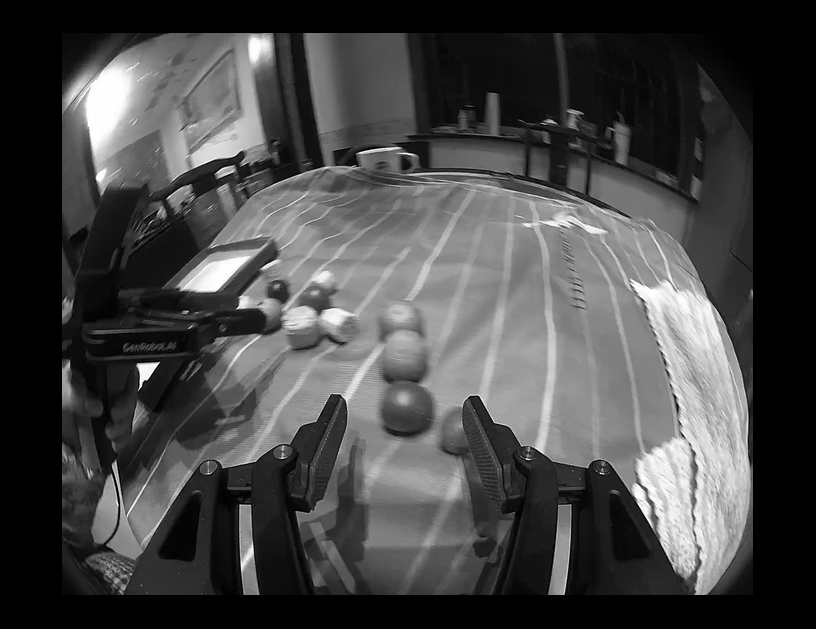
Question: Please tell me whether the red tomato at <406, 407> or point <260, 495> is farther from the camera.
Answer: red tomato at <406, 407>

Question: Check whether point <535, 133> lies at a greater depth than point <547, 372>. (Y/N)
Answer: Y.

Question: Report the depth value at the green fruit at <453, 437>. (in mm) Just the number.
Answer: 136

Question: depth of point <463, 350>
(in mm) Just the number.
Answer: 199

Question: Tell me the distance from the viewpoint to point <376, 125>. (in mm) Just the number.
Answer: 1411

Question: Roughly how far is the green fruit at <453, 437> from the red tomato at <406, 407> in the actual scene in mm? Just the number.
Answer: 31

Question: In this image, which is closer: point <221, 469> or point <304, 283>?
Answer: point <221, 469>

